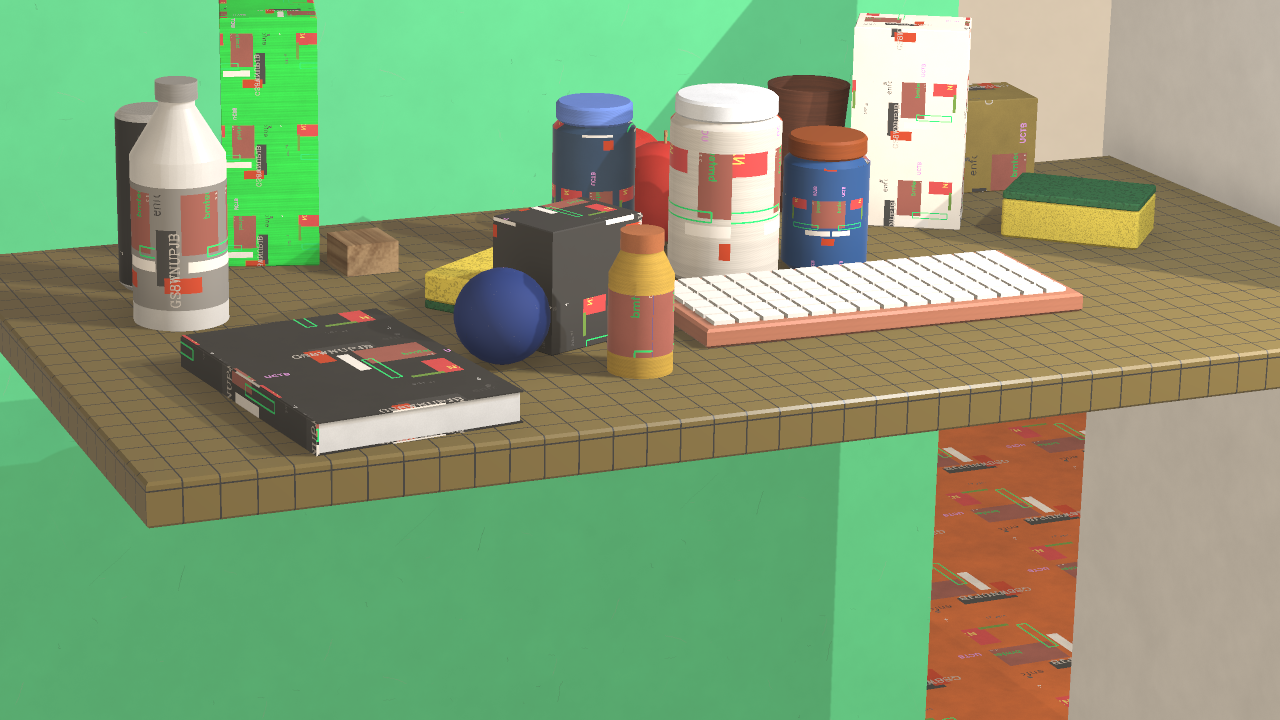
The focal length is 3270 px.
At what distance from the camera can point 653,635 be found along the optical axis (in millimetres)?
3210

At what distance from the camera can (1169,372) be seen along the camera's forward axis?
90.16 inches

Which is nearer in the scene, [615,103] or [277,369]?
[277,369]

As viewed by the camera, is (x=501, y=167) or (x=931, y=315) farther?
(x=501, y=167)

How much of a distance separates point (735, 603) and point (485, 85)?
604mm

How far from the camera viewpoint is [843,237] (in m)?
2.477

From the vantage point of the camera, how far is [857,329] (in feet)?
7.676

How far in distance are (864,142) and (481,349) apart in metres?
0.402

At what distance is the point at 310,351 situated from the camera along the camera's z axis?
2200 mm

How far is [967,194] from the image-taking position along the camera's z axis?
108.00 inches

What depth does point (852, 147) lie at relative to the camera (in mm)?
2462

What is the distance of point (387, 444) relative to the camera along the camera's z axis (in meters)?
2.083

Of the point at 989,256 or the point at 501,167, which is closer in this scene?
the point at 989,256

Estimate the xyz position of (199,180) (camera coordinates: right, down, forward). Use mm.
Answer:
(-308, -126, 2290)

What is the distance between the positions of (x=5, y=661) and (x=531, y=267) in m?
0.899

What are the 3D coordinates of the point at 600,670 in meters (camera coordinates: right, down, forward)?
(-0.039, 0.304, 3.197)

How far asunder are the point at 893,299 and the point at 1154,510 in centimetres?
60.5
